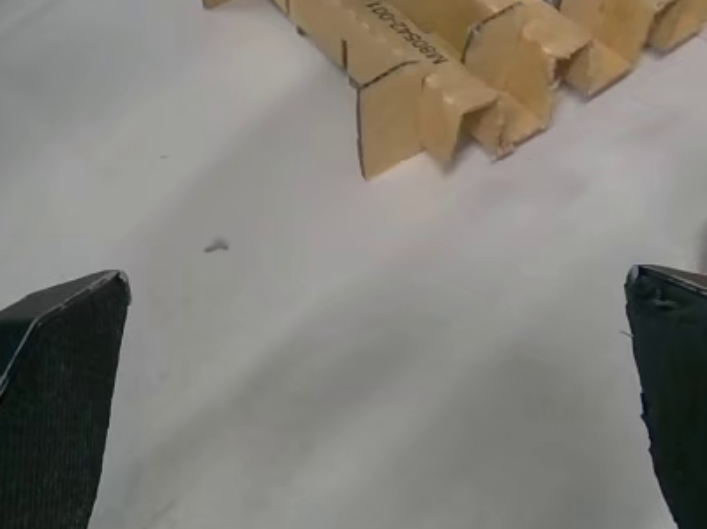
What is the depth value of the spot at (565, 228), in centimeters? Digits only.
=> 25
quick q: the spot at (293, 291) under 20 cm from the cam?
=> no
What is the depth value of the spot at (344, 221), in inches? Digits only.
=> 10
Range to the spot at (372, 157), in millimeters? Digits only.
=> 261
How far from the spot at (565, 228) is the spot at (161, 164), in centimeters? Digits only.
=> 16
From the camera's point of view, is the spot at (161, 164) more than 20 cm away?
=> yes
